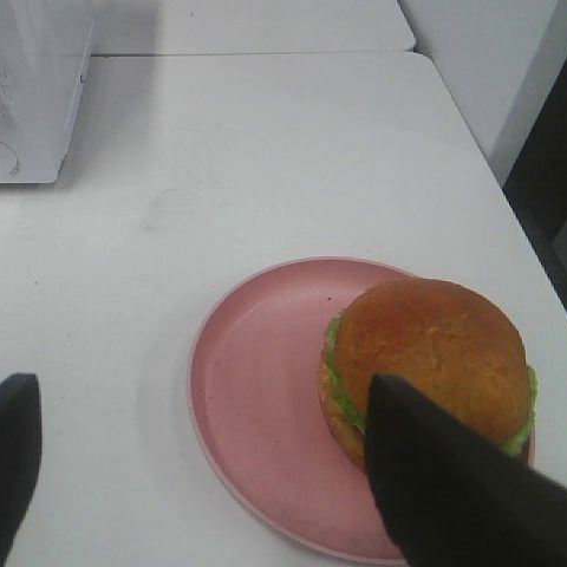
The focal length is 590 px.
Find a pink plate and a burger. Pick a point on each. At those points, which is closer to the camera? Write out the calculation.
Pink plate: pixel (259, 389), depth ≈ 39.0 cm
Burger: pixel (428, 366), depth ≈ 29.3 cm
Comparison: 29.3 < 39.0
Closer: burger
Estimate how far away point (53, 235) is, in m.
0.502
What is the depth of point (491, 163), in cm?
56.5
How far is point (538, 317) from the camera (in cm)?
43.9
